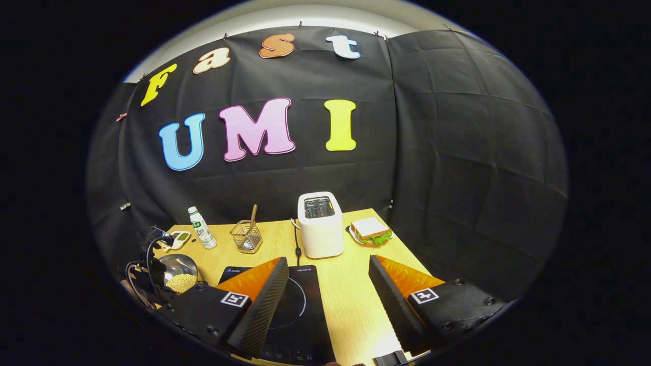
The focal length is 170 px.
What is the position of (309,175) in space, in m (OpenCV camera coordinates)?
(-0.085, -0.073, 0.846)

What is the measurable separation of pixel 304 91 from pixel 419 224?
3.437 feet

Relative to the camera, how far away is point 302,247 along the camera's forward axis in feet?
1.790

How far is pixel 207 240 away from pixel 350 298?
57.5 cm

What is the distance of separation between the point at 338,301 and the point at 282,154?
733 mm

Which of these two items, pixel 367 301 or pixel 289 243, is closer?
pixel 367 301

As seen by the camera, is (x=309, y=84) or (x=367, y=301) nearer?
(x=367, y=301)

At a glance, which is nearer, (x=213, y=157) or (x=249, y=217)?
(x=213, y=157)

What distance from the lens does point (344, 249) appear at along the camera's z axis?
1.667ft

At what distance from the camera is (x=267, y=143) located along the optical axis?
2.444 feet

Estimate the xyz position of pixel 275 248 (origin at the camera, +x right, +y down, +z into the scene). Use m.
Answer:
(-0.187, 0.255, 0.548)

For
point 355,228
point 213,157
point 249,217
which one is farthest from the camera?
point 249,217

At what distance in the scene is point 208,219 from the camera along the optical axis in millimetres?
773

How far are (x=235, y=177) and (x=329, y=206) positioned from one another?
0.544m

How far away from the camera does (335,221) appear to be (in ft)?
1.413

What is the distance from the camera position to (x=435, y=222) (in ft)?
2.345

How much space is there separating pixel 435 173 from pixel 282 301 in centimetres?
86.2

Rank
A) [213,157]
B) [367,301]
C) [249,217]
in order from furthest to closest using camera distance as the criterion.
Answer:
[249,217]
[213,157]
[367,301]

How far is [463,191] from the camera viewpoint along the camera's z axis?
0.556m

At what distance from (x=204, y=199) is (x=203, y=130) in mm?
429

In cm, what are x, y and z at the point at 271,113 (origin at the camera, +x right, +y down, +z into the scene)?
(-26.7, -41.4, 70.1)

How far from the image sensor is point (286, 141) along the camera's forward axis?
2.508 feet

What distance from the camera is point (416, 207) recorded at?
2.740ft
